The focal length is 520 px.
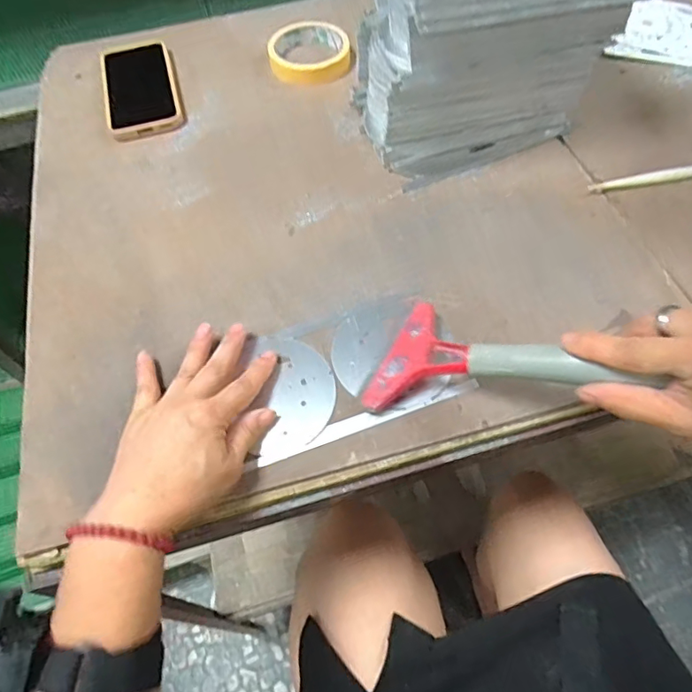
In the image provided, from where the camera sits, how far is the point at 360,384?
39.7 centimetres

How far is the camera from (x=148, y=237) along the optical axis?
481mm

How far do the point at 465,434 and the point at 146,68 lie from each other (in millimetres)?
549

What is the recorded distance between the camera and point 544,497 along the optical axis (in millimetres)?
603

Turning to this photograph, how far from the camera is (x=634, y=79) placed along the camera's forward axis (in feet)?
1.87

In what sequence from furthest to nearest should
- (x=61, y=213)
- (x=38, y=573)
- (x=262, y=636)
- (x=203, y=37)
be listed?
(x=262, y=636) → (x=203, y=37) → (x=61, y=213) → (x=38, y=573)

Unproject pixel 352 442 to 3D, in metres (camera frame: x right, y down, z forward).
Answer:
(0.005, 0.069, 0.373)

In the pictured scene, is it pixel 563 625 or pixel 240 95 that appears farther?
pixel 240 95

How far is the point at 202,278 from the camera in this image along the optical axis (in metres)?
0.45

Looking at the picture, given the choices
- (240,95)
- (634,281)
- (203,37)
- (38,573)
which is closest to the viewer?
(38,573)

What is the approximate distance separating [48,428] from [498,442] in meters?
0.33

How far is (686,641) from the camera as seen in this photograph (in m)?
0.95

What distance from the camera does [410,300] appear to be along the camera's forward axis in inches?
17.17

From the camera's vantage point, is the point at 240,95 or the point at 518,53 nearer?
the point at 518,53

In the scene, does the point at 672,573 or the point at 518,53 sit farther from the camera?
the point at 672,573

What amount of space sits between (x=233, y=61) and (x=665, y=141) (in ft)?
1.58

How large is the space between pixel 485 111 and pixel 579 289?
0.19 meters

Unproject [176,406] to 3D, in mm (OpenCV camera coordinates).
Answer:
(-111, 40, 340)

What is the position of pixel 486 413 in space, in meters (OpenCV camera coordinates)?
(0.103, 0.050, 0.381)

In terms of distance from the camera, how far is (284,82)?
57.8 cm

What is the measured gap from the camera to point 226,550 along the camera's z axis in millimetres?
824

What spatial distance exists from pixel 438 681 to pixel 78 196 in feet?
1.84

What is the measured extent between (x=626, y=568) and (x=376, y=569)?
0.75 m
